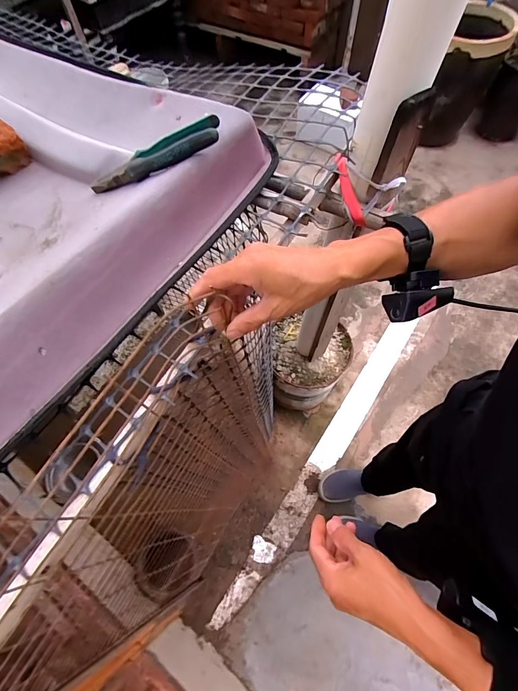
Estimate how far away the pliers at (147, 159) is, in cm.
43.1
